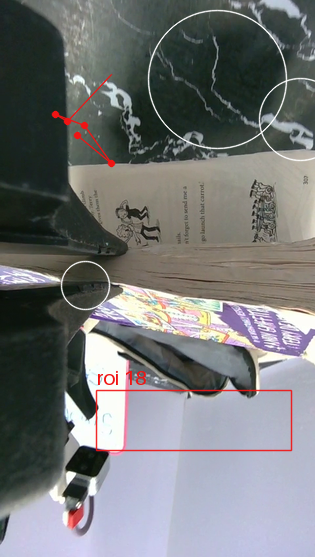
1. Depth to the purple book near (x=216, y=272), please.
11.1cm.
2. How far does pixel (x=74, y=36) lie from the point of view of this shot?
20.4cm.
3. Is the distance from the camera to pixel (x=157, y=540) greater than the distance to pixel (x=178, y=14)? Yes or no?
Yes.
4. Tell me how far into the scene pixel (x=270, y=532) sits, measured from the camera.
55.1cm.
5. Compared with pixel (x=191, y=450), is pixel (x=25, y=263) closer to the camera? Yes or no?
Yes.
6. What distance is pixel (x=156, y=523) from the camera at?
83.8cm.
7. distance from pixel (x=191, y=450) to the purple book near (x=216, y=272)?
96.5cm.
